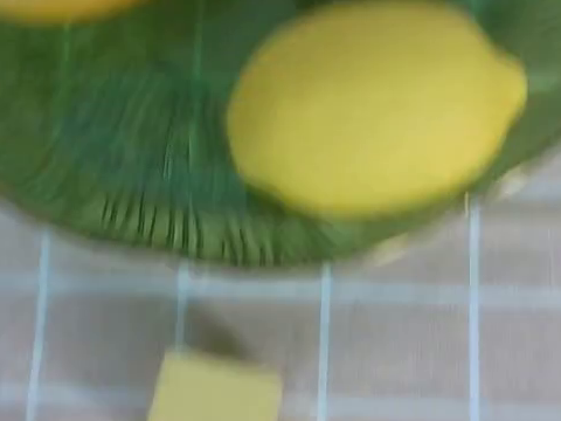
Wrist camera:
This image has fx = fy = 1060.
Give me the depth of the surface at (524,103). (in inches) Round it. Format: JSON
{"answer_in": 13}
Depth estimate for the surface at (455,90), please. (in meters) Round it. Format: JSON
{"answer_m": 0.30}
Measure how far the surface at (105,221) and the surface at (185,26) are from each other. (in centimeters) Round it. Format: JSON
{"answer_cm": 9}
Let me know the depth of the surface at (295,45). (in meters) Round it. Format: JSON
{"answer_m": 0.31}
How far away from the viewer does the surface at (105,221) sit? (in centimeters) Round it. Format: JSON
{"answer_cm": 33}
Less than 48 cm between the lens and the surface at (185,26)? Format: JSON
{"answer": true}
